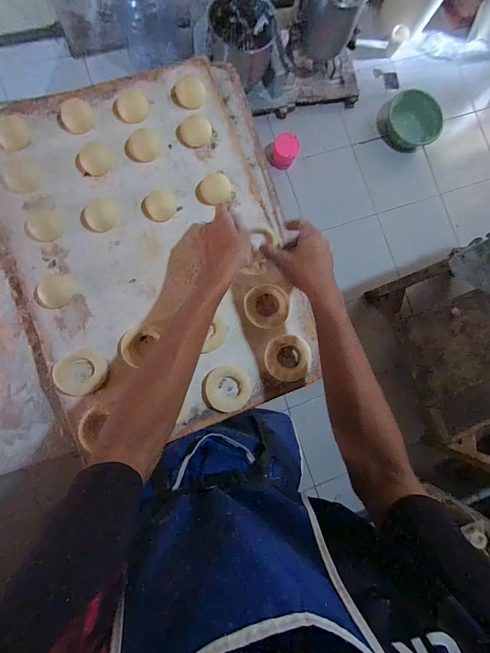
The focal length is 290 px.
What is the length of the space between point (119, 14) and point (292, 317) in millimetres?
1805

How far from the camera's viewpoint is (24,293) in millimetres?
468

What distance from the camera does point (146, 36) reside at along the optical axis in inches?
56.32

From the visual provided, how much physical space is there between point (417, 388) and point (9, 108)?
62.69 inches

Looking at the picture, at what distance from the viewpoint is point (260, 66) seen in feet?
4.578

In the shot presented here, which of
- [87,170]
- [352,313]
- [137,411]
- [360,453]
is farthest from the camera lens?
[352,313]

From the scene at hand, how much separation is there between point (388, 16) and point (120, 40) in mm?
1503

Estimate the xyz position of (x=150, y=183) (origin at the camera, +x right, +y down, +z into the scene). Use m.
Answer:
(-0.160, -0.241, 0.498)

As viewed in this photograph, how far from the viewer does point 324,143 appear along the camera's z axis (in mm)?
1608

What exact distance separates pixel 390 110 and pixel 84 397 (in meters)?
1.978

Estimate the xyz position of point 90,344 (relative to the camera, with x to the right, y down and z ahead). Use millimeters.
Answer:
(-245, 28, 466)

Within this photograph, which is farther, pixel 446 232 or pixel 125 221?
pixel 446 232

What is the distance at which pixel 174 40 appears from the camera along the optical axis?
1.485 metres

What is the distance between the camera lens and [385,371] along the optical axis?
1.467m

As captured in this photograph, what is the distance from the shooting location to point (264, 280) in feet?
1.654

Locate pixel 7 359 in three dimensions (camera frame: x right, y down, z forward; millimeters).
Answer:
(-399, 55, 494)

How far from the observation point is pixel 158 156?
50.1 centimetres

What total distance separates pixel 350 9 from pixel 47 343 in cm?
175.5

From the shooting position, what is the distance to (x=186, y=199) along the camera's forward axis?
49.7cm

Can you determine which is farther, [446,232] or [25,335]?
[446,232]

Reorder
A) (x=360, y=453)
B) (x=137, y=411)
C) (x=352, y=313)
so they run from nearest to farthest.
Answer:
(x=137, y=411), (x=360, y=453), (x=352, y=313)

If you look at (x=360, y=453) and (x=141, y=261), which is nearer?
(x=360, y=453)

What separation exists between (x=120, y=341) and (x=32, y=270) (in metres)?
0.179
